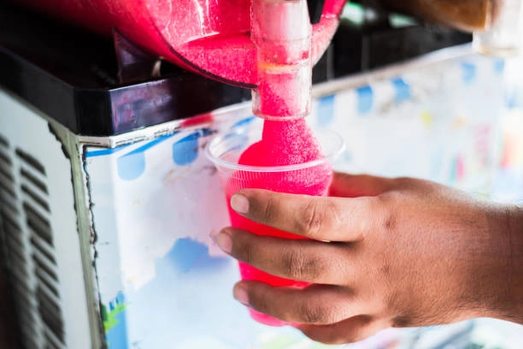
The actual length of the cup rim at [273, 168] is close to 9 centimetres.
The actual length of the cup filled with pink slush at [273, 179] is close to 12 centimetres.
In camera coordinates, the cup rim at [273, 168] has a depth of 51 centimetres.
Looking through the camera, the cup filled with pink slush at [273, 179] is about 52 centimetres away.
